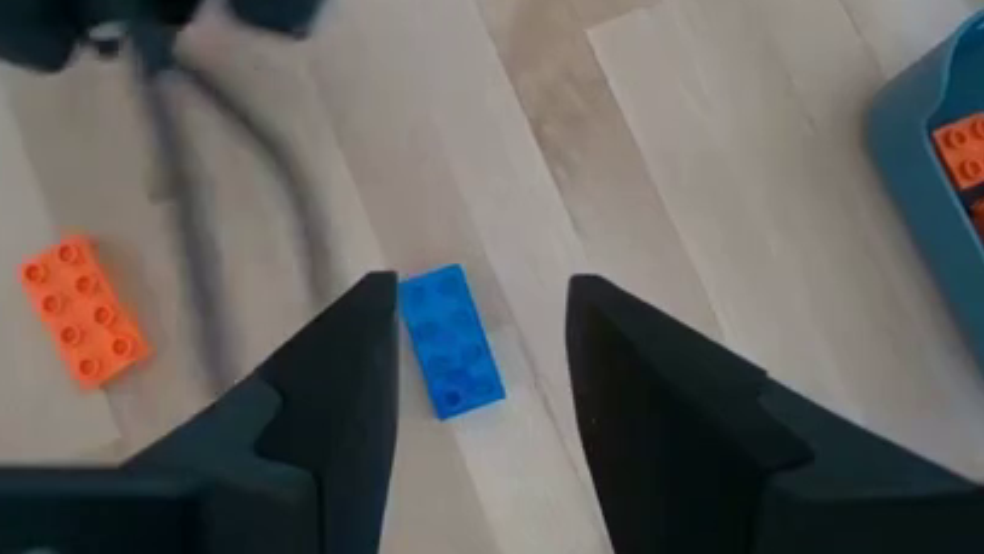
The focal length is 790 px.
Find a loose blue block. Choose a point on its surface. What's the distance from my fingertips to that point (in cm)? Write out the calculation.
Where the fingertips would meet: at (477, 331), depth ≈ 10.9 cm
Loose blue block: at (448, 342), depth ≈ 35.5 cm
Forward = object depth - fingertip depth = 35.5 - 10.9 = 24.6 cm
Right of the fingertips ≈ 1.1 cm
Down from the fingertips ≈ 4.7 cm
Straight-line distance = √(forward² + right² + down²) = √(24.6² + 1.1² + 4.7²) = 25.1 cm
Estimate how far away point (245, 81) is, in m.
0.39
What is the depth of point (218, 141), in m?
0.38
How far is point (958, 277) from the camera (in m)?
0.38
